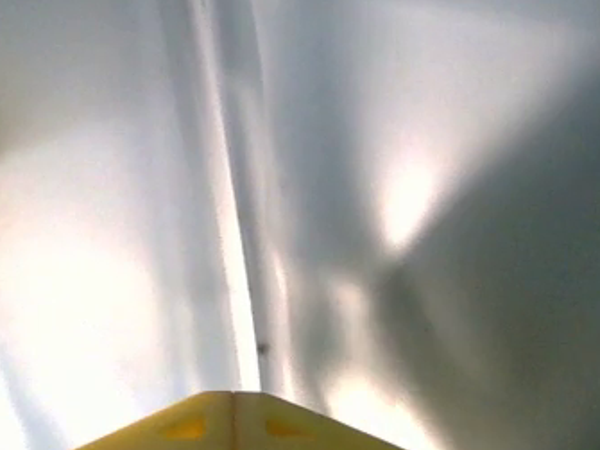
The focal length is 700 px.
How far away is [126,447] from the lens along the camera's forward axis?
7.5 centimetres

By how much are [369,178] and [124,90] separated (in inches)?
1.42

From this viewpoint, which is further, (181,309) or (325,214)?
(181,309)

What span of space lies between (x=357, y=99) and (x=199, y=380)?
0.201ft

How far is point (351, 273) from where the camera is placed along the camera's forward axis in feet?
0.268

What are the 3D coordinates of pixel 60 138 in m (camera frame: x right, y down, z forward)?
(-0.034, -0.012, 0.096)

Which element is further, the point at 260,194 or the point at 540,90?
the point at 260,194

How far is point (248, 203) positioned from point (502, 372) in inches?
1.43

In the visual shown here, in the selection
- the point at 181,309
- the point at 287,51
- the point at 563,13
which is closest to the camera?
the point at 563,13

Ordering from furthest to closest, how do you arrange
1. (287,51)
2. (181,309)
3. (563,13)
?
(181,309) → (287,51) → (563,13)

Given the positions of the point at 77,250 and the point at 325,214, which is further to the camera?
the point at 77,250

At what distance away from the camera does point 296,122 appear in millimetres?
79

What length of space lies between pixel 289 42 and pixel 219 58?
0.039ft

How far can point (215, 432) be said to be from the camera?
0.259ft

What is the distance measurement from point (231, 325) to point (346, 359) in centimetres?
2.1

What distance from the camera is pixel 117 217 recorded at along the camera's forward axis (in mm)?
101

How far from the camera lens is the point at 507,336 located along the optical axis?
69mm

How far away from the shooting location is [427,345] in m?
0.078

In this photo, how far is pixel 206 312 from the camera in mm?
104

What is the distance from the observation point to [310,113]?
76 millimetres

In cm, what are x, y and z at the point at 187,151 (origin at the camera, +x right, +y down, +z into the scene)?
(-1.5, -1.0, 9.1)

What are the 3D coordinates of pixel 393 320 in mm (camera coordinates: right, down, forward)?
(10, 10, 80)
